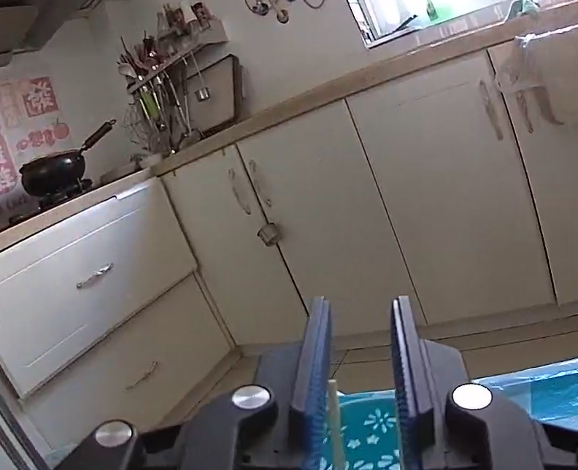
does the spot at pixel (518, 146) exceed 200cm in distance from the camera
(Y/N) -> N
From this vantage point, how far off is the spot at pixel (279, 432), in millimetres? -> Depth: 78mm.
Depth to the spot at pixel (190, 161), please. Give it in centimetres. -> The depth is 138cm.
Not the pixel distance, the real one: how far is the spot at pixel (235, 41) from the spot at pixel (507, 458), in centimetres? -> Roughly 188cm in a straight line.
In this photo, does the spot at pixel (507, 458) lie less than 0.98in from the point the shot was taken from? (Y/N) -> N
